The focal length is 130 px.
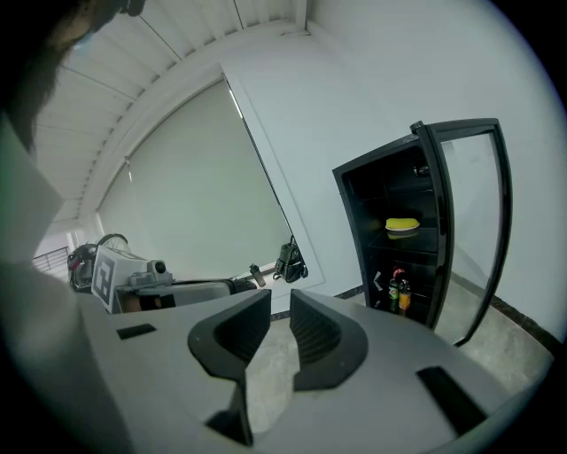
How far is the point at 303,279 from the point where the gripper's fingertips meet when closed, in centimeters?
106.1

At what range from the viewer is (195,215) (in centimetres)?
120.8

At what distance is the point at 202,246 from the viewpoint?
50.36 inches

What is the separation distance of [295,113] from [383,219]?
36.02 inches

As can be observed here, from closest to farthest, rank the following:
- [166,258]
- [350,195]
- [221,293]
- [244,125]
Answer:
[221,293]
[350,195]
[244,125]
[166,258]

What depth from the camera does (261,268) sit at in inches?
51.06

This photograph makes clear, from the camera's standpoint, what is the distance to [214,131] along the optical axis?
1037 millimetres

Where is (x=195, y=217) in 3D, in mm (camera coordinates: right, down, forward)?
(-894, -88, 1215)

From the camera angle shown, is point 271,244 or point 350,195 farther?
point 271,244

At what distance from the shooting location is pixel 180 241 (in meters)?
1.284

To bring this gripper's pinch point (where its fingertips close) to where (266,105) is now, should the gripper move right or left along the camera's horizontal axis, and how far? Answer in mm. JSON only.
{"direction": "left", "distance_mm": 124}

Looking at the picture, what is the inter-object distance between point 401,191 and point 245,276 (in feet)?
4.692

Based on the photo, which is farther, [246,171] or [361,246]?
[246,171]

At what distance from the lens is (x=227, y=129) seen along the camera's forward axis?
103.6cm

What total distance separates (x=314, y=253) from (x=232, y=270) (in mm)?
877

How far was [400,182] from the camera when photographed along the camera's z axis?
516 mm

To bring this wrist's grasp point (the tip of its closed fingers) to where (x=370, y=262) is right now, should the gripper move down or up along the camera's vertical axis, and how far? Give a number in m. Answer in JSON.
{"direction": "down", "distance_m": 0.125}

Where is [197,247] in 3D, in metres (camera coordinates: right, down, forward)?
(-0.929, 0.231, 1.286)

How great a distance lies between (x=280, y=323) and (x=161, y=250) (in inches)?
64.88

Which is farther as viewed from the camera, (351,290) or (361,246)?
(351,290)

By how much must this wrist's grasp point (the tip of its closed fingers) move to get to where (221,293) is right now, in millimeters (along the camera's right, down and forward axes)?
(-61, 22, 26)

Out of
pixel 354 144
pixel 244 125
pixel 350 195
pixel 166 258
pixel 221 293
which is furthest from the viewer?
pixel 166 258

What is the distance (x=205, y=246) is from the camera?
127.7 centimetres

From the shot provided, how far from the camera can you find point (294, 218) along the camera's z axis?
3.166ft

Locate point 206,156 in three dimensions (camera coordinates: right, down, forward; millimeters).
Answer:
(-729, -664, 1089)

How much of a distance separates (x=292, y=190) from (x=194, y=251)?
4.019 ft

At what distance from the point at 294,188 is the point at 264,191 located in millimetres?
341
